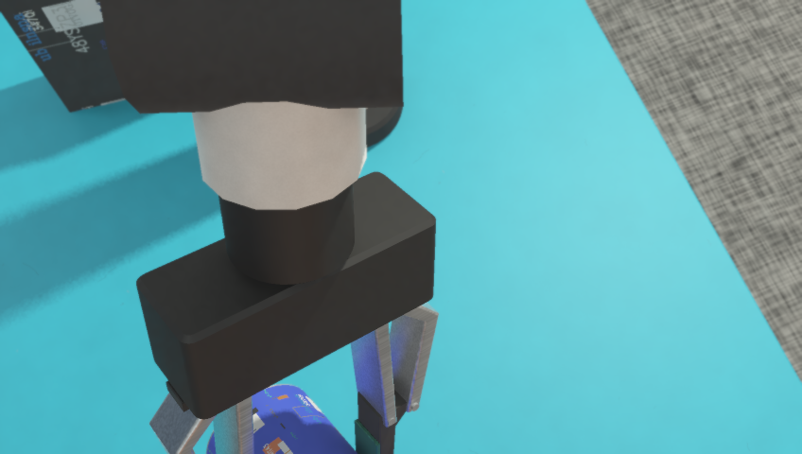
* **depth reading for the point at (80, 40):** 872 millimeters.
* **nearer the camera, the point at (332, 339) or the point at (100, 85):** The point at (332, 339).
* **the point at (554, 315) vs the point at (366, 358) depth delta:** 423 millimeters.
